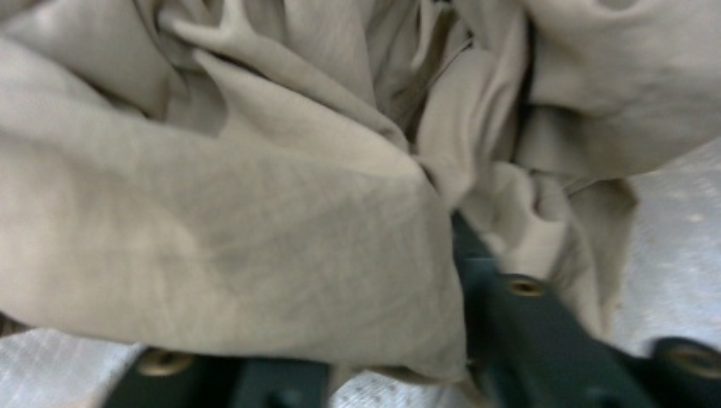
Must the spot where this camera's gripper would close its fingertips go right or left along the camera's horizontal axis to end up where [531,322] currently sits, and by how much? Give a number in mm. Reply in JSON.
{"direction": "right", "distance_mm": 19}

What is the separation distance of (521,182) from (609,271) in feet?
0.124

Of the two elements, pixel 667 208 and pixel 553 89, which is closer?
pixel 553 89

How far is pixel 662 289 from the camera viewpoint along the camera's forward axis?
118 millimetres

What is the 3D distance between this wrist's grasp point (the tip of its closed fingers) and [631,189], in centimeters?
7.6

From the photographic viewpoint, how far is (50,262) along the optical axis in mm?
63

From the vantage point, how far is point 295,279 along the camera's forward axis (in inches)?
2.46

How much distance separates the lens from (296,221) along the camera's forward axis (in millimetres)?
63

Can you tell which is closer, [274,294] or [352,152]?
[274,294]

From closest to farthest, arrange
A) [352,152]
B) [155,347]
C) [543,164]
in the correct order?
[155,347]
[352,152]
[543,164]

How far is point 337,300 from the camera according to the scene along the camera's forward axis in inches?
2.55

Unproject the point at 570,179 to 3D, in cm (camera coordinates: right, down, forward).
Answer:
(6.3, -0.8, 11.0)

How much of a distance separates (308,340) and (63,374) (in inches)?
6.72

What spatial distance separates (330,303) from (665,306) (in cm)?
11.5

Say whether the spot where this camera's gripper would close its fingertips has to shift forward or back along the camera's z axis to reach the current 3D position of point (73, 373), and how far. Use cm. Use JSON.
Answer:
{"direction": "forward", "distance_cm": 5.0}

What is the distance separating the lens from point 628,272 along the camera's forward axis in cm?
10.5

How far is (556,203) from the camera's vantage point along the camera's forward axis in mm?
104

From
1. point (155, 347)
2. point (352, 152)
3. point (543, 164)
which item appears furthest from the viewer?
point (543, 164)

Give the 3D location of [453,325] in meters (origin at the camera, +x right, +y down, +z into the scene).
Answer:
(0.019, 0.025, 0.075)

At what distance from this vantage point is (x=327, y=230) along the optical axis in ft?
0.212

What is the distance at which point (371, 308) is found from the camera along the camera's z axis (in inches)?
2.64

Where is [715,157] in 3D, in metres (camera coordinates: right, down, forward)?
(0.124, -0.017, 0.129)

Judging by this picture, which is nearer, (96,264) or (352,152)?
(96,264)

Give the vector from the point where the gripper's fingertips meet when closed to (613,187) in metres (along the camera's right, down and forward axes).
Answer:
(0.070, -0.013, 0.002)

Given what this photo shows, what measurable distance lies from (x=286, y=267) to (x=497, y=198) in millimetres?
67

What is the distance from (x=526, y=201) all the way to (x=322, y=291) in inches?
2.56

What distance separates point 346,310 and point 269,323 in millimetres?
13
